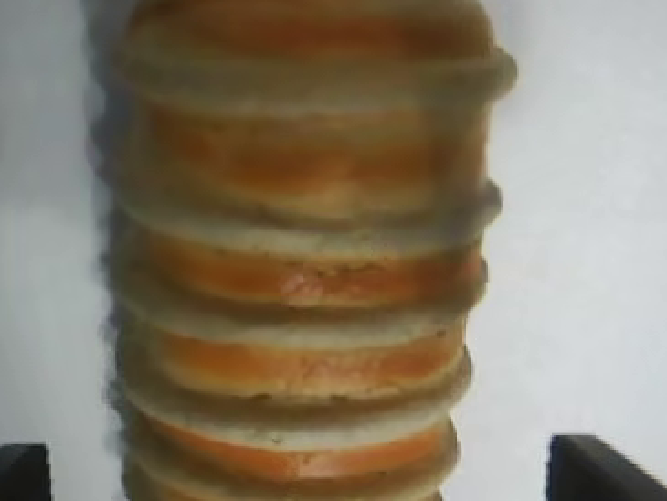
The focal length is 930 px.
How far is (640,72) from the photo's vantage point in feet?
0.549

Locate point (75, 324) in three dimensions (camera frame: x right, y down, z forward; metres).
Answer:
(-0.049, 0.014, 0.174)

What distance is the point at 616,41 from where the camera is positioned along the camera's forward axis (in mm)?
164

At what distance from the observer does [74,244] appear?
0.552 feet

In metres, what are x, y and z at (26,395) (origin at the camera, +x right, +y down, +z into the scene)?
(-0.060, 0.028, 0.180)

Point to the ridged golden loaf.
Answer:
[302,309]

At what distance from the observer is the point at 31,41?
6.08 inches

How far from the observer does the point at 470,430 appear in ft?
0.619

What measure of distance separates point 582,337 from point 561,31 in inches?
2.36

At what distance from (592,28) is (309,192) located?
0.236 ft

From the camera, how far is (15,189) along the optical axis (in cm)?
16.4

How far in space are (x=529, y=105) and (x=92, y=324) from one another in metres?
0.089

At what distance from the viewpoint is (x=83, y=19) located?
153 mm

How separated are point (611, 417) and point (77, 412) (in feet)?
0.350

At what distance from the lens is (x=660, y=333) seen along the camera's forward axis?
188 millimetres
